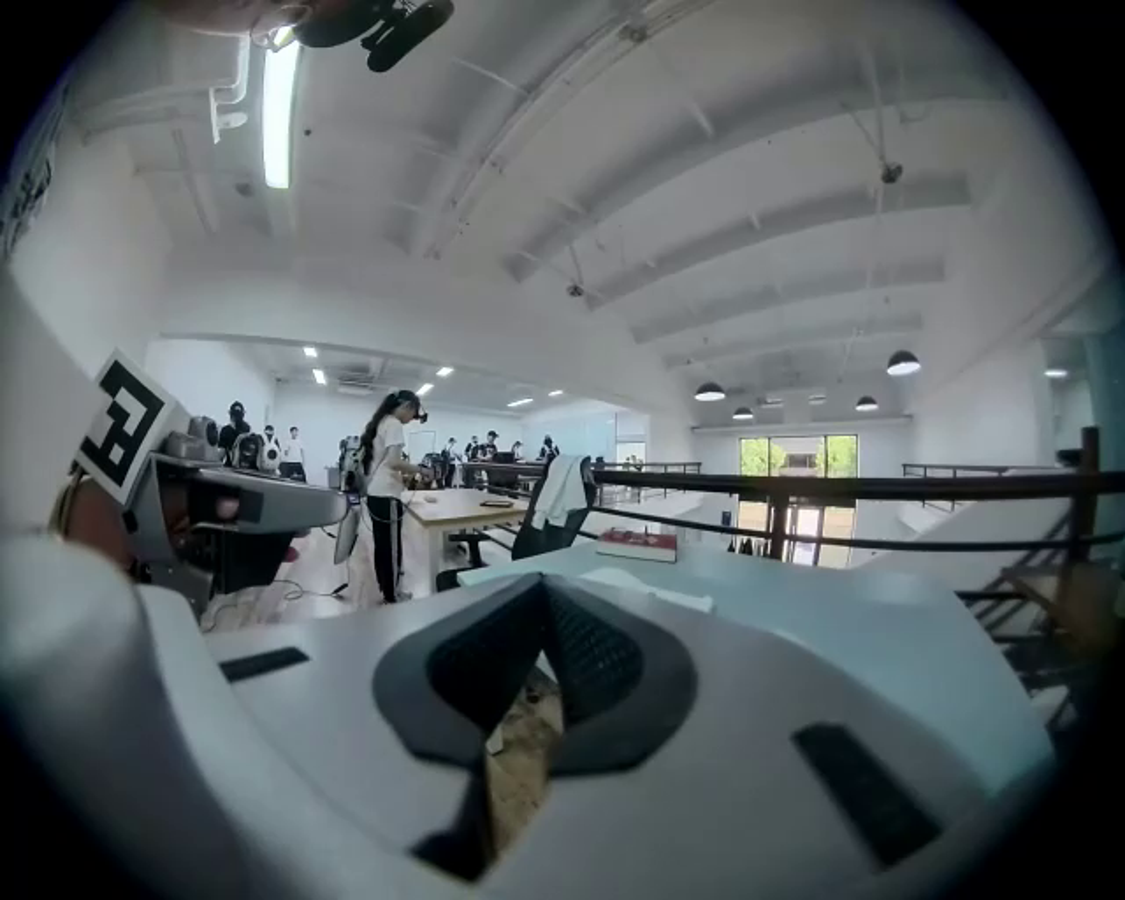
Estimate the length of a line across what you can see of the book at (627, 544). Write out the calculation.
Actual span ≈ 26.1 cm
Endpoints: (598, 541), (675, 549)
Span in pixels = √((675 − 598)² + (549 − 541)²) = 77 px
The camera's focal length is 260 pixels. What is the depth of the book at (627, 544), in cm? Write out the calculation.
Distance = focal length × actual span ÷ span in pixels = 260 × 26.1 ÷ 77 = 88.1 cm
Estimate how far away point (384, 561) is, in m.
1.590
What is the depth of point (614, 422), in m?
5.747
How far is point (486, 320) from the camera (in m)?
3.131
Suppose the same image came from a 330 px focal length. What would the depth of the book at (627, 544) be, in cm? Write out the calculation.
Distance = focal length × actual span ÷ span in pixels = 330 × 26.1 ÷ 77 = 111.9 cm
